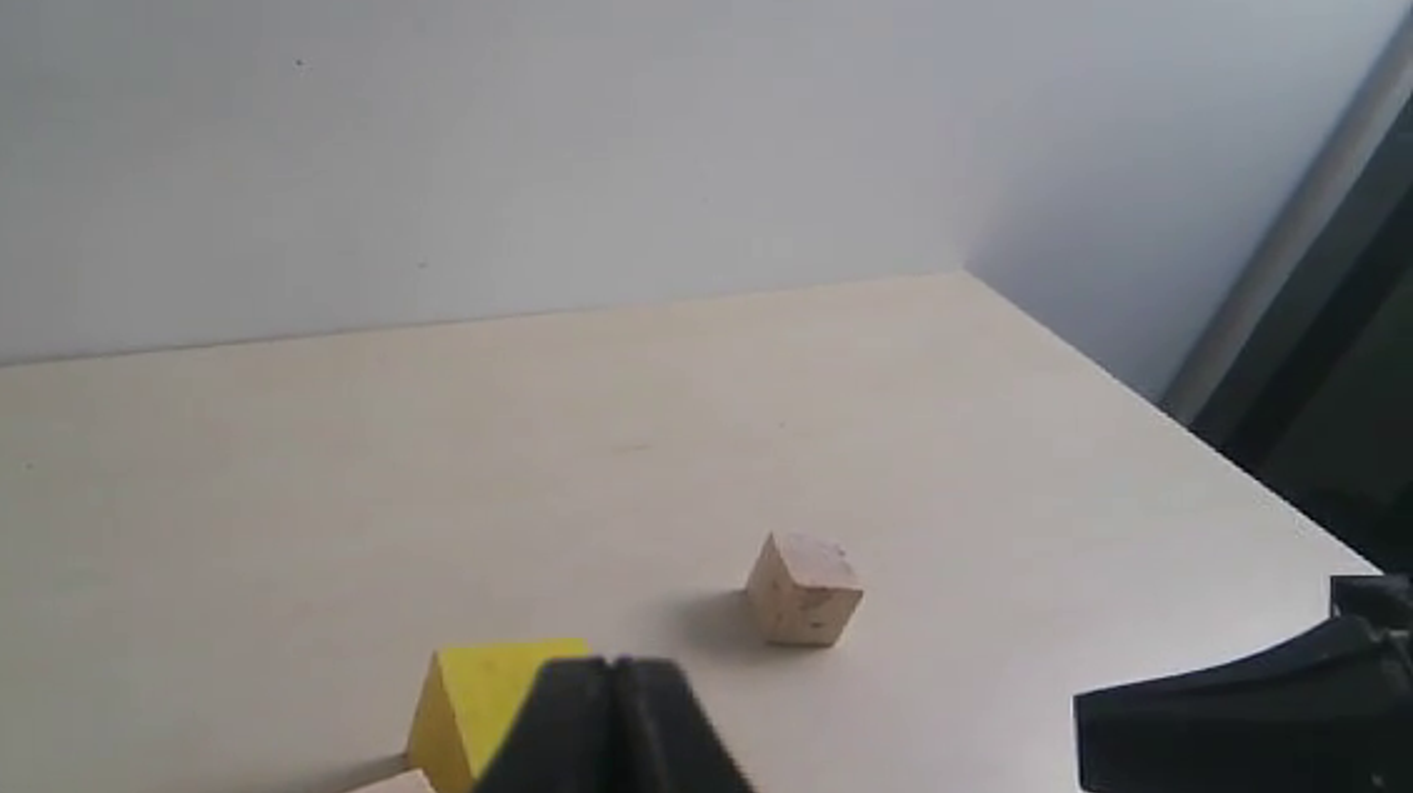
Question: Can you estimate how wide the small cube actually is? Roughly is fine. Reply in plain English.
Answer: The span of the small cube from edge to edge is 6 cm.

